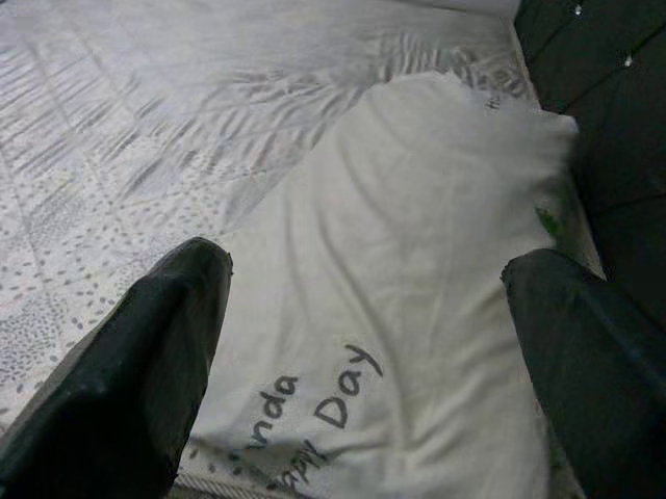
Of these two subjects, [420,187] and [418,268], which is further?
[420,187]

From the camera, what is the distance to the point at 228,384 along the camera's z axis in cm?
33.1

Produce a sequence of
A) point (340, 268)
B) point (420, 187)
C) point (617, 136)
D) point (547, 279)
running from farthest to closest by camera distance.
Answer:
point (617, 136) → point (420, 187) → point (340, 268) → point (547, 279)

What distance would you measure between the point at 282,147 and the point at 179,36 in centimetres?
47.2

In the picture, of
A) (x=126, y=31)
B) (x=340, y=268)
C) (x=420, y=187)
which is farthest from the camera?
(x=126, y=31)

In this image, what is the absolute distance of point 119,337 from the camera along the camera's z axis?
0.062 meters

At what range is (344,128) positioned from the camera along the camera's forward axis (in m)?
0.517

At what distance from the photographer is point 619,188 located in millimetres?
601

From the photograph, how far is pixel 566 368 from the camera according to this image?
78mm

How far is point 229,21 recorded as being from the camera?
104.3 centimetres

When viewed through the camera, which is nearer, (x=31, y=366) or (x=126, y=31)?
(x=31, y=366)

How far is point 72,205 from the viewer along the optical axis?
568 mm

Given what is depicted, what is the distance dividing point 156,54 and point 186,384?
3.206 ft

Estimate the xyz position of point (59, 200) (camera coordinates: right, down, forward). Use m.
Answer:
(-0.371, -0.064, 0.572)

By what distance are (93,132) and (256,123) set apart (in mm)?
262

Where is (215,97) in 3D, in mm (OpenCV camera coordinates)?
(-223, -282, 794)

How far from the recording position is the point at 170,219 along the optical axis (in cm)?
57.0

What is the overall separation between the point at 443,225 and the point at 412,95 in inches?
10.61

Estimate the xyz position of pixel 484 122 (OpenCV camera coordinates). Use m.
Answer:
(0.184, -0.155, 0.523)

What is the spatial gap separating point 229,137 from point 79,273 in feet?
1.076

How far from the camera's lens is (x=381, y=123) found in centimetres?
50.9

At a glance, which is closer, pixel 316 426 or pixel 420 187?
pixel 316 426

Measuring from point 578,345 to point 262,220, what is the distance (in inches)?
14.42
